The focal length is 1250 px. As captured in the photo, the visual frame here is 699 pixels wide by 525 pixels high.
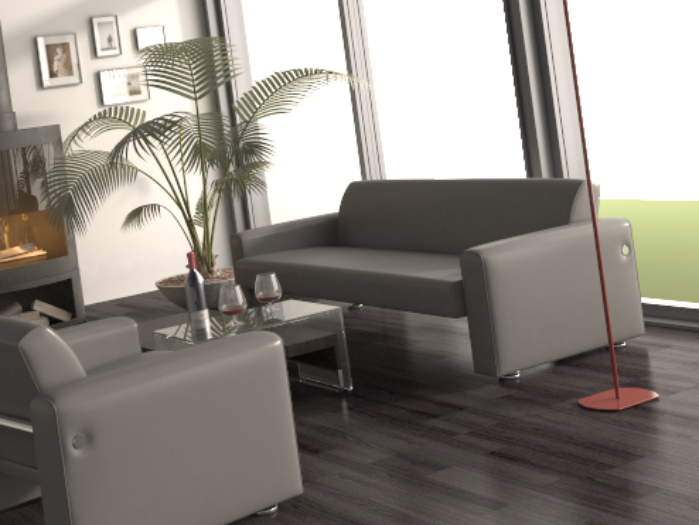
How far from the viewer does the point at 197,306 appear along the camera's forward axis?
544 cm

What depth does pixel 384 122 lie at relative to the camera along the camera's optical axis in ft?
31.9

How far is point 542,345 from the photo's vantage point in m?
5.23

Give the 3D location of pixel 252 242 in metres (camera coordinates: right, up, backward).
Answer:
(-0.52, 0.10, -6.69)

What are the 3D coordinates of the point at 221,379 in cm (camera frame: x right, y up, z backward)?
(-38, -34, -373)

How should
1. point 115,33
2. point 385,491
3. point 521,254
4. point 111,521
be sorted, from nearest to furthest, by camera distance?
point 111,521 < point 385,491 < point 521,254 < point 115,33

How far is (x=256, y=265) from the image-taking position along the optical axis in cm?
644

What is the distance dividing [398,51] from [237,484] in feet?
21.1

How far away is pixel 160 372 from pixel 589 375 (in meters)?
2.12

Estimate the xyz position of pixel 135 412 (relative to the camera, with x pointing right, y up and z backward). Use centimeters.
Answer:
(-60, -42, -352)

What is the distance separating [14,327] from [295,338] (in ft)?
6.06

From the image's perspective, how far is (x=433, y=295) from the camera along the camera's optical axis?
17.2ft

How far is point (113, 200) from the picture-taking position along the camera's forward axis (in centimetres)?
849

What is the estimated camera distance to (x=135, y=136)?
22.7 ft

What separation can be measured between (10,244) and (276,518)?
4406 millimetres

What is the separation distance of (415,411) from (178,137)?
410 cm

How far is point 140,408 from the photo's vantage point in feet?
11.6

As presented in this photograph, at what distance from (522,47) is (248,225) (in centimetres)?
330

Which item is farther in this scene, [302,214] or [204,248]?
[302,214]

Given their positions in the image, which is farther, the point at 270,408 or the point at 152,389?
the point at 270,408

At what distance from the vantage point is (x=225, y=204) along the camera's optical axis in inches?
353

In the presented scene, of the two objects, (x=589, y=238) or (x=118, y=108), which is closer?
(x=589, y=238)

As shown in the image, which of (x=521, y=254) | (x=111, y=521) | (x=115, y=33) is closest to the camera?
(x=111, y=521)
